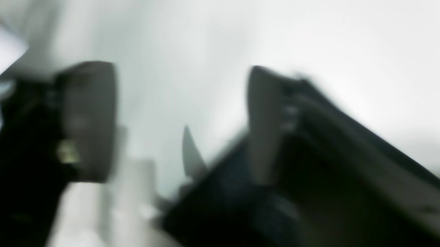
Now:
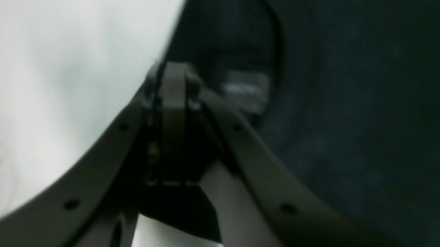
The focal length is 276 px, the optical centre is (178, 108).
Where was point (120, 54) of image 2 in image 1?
[177, 120]
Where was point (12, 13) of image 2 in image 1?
[93, 51]
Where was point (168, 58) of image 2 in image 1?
hidden
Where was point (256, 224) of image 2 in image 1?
on the gripper
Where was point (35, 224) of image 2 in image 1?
on the gripper
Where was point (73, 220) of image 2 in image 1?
on the gripper
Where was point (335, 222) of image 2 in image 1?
on the gripper
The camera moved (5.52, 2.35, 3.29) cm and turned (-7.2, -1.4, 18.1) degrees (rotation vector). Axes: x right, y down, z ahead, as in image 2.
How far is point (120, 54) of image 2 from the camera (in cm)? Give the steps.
Same point in image 1: (177, 120)
Lens distortion: small
Without the rotation = (177, 120) rotated by (7.2, 1.4, -18.1) degrees = (182, 84)
Shift in x = 182 - 120 = 62 px
Pixels from centre = 182 - 178 = 4 px
Depth = (focal length * move right - pixels from centre * move ahead) / shift = (276 * 5.52 - 4 * 3.29) / 62 = (1523.52 - 13.16) / 62 = 1510.36 / 62 = 24.4 cm
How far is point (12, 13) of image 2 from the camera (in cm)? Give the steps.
Same point in image 1: (93, 51)
Lens distortion: small
Without the rotation = (93, 51) rotated by (7.2, 1.4, -18.1) degrees = (79, 44)
Shift in x = 79 - 12 = 67 px
Pixels from centre = 79 - 178 = -99 px
Depth = (focal length * move right - pixels from centre * move ahead) / shift = (276 * 5.52 - (-99) * 3.29) / 67 = (1523.52 - (-325.71)) / 67 = 1849.23 / 67 = 27.6 cm
